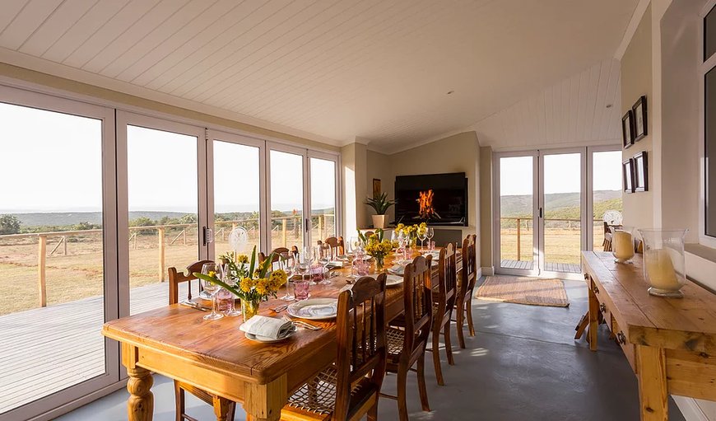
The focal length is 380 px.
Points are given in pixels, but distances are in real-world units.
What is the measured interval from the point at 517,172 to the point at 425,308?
5.31 meters

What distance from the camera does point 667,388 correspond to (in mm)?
1353

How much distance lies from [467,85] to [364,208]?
2447 millimetres

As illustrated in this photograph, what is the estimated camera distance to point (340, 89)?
392 cm

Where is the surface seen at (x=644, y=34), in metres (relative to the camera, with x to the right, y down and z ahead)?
(2.25, -1.38, 3.01)

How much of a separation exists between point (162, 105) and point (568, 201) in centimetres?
635

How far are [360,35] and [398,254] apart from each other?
2.09m

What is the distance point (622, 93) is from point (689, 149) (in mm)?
1609

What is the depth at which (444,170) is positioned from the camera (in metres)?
6.70

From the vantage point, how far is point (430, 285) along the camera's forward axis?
8.27ft

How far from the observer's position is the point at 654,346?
130 centimetres

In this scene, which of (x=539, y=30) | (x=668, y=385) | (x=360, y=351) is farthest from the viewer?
(x=539, y=30)

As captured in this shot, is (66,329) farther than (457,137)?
No

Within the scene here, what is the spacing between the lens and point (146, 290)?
10.9 feet

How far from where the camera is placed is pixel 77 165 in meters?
2.79

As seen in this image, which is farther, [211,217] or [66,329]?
[211,217]

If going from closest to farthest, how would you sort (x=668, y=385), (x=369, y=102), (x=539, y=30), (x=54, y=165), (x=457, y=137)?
(x=668, y=385)
(x=54, y=165)
(x=539, y=30)
(x=369, y=102)
(x=457, y=137)

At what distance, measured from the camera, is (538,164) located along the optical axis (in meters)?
6.83

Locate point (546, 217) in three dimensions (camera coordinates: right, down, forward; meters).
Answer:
(3.36, 0.12, 6.82)

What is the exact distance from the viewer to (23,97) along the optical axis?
2463 mm

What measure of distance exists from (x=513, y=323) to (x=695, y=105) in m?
2.68

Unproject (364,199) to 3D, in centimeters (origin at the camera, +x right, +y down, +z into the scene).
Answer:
(10, -17, 606)
